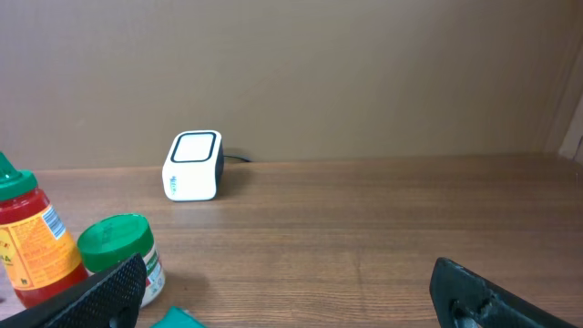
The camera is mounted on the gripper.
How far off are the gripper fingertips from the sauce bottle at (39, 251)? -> It measures 29.5 centimeters.
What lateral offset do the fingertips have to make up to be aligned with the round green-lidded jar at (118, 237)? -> My estimate is 16.8 centimeters to the left.
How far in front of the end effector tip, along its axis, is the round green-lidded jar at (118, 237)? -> Around 15.9 centimeters forward.
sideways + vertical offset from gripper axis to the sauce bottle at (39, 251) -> Shift 23.2 centimeters to the left and 11.7 centimeters down.
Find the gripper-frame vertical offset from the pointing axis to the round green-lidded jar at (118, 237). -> Go 11.5 centimeters down.
